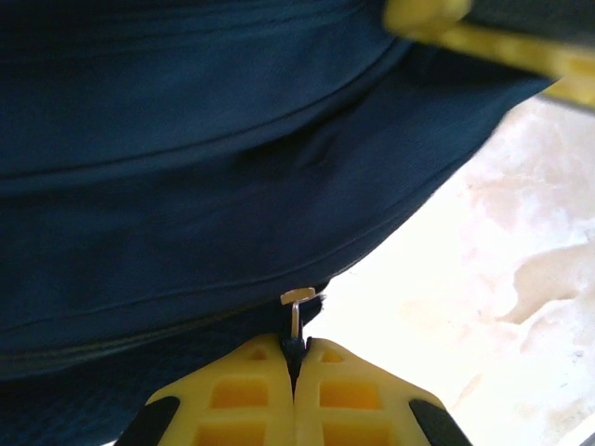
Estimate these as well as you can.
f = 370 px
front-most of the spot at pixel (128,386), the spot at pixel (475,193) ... spot at pixel (128,386)
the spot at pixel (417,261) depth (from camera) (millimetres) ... 142
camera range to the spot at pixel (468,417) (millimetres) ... 158
